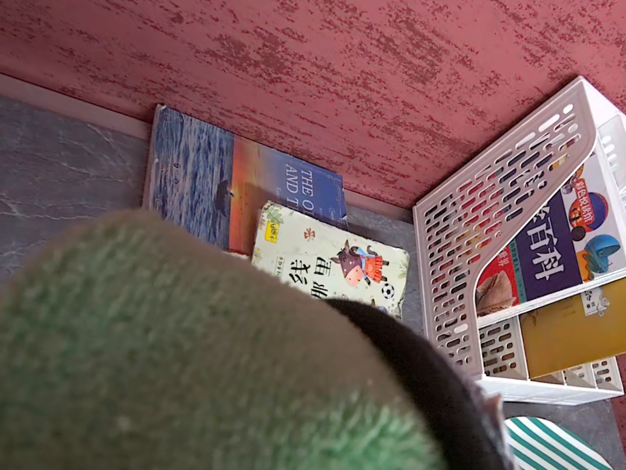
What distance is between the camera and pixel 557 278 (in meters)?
0.426

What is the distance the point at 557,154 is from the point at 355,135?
225 millimetres

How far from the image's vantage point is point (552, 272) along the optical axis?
0.433m

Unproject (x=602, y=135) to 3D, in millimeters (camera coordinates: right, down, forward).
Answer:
(328, -108, 452)

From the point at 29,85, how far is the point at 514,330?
0.543 metres

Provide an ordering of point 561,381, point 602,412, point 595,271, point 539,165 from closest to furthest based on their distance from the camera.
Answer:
point 595,271 < point 539,165 < point 561,381 < point 602,412

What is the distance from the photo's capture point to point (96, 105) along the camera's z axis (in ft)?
1.636

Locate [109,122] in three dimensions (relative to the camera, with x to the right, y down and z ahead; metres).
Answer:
(-0.180, -0.095, 0.478)

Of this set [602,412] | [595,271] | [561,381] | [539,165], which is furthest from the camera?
[602,412]

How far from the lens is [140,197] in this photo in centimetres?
45.2

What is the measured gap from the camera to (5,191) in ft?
1.330

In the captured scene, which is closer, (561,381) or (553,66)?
(553,66)

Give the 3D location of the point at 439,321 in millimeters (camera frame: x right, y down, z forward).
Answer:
(159, 102, 526)

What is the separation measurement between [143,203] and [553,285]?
0.408 metres

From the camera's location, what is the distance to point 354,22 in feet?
1.308

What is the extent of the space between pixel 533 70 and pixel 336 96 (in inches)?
8.04

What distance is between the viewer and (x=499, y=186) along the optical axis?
1.615ft

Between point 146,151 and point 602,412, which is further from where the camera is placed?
point 602,412

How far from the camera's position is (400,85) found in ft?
1.493

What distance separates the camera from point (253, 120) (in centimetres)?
50.7

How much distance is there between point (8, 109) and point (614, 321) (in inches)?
23.00

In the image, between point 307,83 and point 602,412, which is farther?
point 602,412

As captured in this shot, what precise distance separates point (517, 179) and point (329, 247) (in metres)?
0.226
